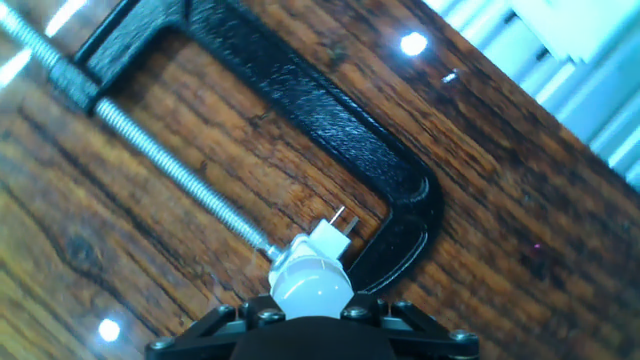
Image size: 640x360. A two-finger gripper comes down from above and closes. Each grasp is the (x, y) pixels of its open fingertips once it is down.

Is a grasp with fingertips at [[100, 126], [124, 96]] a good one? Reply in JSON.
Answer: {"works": true}

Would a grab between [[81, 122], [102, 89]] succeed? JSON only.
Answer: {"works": false, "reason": "finger_hits_object"}

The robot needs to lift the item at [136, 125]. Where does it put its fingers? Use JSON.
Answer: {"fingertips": [[91, 132], [127, 87]]}

